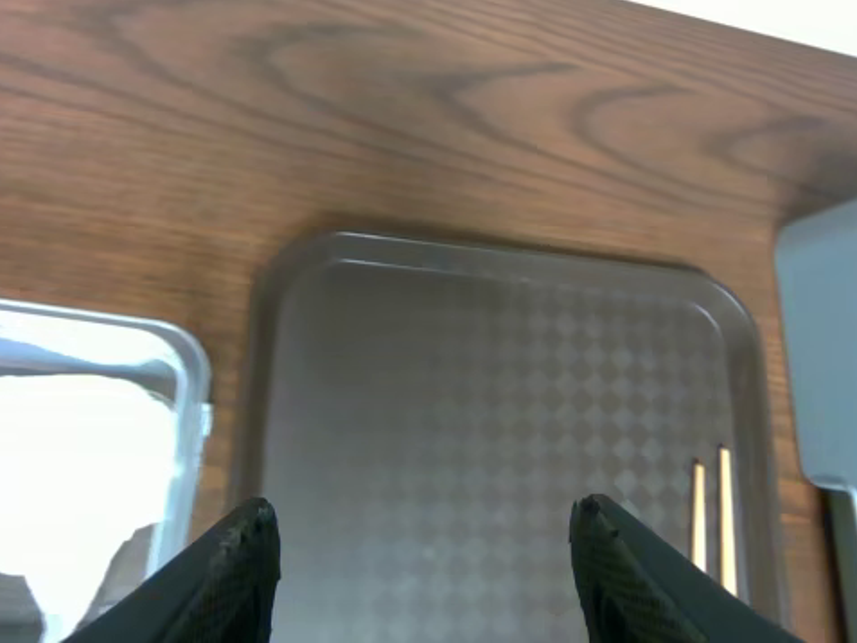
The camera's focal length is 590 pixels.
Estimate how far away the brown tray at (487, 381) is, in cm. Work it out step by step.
Physical size ~ 29.9 cm
Edges: (239, 438), (769, 435)
Size in pixels = sqrt((769 - 239)**2 + (438 - 435)**2) = 530 px
Distance from the camera = focal length * physical size / size in pixels = 590 * 29.9 / 530 = 33.3 cm
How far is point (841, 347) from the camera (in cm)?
33.6
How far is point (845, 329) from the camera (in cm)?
33.6
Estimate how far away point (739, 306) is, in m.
0.357
